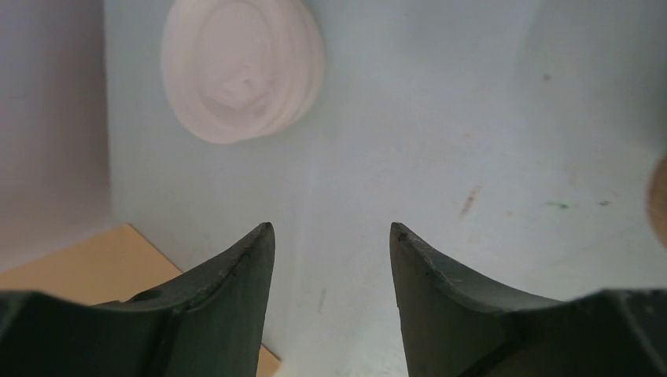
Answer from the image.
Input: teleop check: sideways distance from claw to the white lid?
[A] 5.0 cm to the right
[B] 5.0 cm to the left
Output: [B] 5.0 cm to the left
